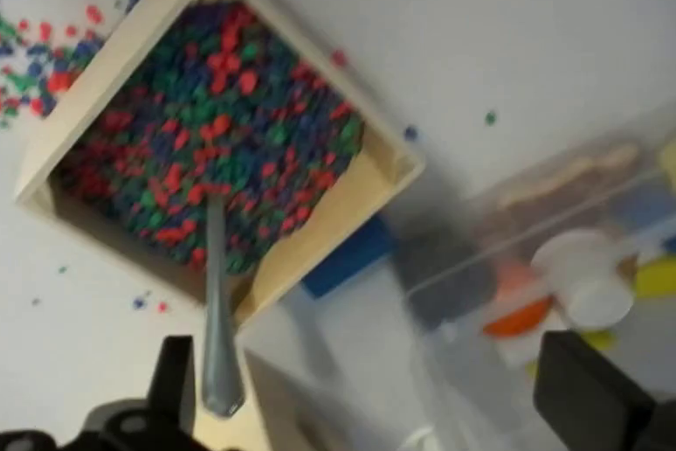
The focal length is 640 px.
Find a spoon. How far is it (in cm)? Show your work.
Location: (219, 327)
Edge pixels: (206, 232), (225, 418)
Size in pixels = sqrt((225 - 206)^2 + (418 - 232)^2) = 187 px
Real size ≈ 9.8 cm
Distance from the camera = focal length * real size / size in pixels = 640 * 9.8 / 187 = 33.5 cm
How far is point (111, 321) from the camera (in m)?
0.396
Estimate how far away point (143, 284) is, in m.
0.384
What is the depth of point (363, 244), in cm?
36.2
